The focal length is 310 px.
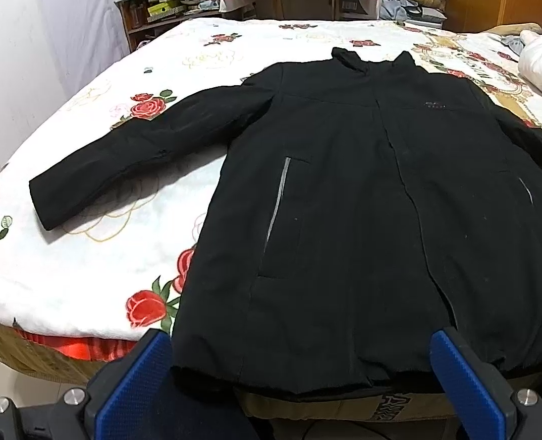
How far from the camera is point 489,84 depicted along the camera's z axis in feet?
2.217

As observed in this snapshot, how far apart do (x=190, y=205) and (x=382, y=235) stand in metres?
0.245

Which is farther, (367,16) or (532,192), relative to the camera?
(367,16)

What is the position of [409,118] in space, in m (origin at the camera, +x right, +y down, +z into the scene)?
(0.224, -0.173, 0.459)

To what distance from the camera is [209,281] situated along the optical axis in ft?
0.888

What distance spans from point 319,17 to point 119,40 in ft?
4.163

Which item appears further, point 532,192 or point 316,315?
point 532,192

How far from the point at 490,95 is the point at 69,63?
1.818 meters

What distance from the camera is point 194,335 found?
0.229 meters

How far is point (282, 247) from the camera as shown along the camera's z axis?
307mm

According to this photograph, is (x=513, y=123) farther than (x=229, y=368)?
Yes

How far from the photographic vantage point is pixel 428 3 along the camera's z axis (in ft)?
4.533

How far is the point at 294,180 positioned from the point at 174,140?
0.641ft

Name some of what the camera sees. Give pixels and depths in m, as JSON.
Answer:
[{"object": "large black coat", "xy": [380, 215], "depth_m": 0.315}, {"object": "floral sheet", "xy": [102, 275], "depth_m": 0.332}]

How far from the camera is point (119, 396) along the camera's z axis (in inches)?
2.73

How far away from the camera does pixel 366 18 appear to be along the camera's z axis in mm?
1441

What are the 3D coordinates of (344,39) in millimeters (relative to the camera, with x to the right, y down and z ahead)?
(243, -644, 939)

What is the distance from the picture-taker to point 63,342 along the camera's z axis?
0.288 m
